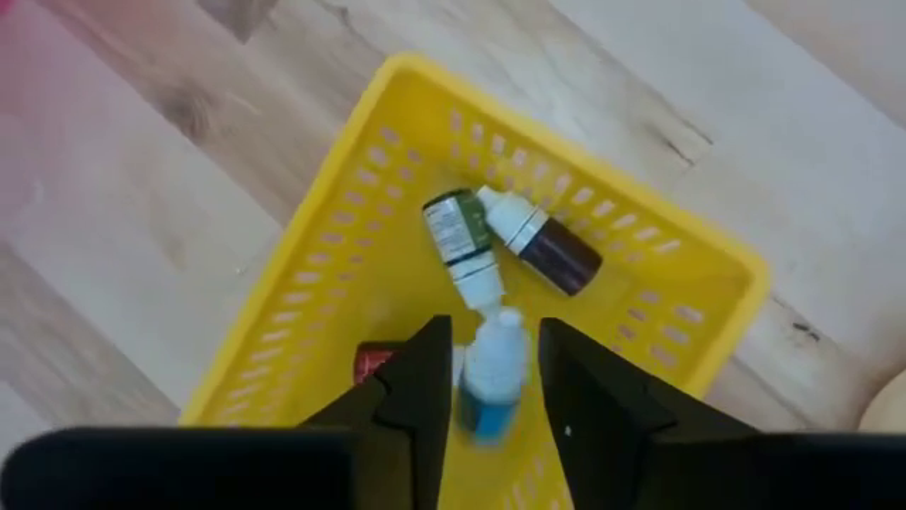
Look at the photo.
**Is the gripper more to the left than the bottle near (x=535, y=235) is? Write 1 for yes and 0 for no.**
1

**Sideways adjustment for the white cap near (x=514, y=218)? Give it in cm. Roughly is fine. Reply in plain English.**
Centering the tool tip on the white cap near (x=514, y=218) calls for a sideways translation of 1 centimetre right.

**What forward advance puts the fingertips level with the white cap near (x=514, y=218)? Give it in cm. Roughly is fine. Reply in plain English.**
The along-axis distance from the fingertips to the white cap near (x=514, y=218) works out to 6 centimetres.

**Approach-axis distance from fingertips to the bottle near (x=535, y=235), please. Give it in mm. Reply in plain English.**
In the pointing direction, the distance still to close between the jaws and the bottle near (x=535, y=235) is 54 millimetres.

